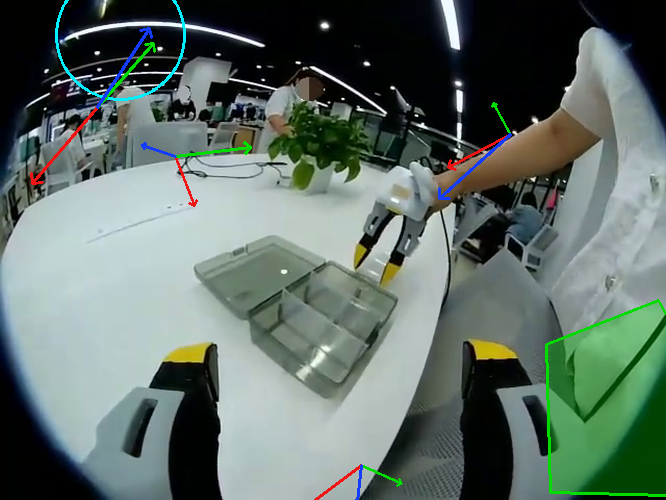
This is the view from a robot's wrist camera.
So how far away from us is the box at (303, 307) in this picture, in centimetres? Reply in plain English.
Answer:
It's roughly 23.2 centimeters from the lens.
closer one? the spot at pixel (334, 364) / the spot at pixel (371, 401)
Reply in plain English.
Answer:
The spot at pixel (371, 401), it seems.
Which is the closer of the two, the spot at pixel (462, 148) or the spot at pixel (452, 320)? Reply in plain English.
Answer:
The spot at pixel (452, 320) is closer to the camera.
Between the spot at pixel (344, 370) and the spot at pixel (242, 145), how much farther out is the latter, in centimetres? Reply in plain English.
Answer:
Close to 382.9 centimeters.
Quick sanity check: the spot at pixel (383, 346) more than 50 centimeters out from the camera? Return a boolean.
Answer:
false
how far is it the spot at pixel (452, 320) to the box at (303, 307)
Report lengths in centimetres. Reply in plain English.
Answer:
Roughly 25.9 centimeters in a straight line.
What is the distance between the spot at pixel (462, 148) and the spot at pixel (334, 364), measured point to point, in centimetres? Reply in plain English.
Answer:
Roughly 556.3 centimeters.
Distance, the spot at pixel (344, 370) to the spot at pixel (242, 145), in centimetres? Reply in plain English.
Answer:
My estimate is 495.9 centimeters.
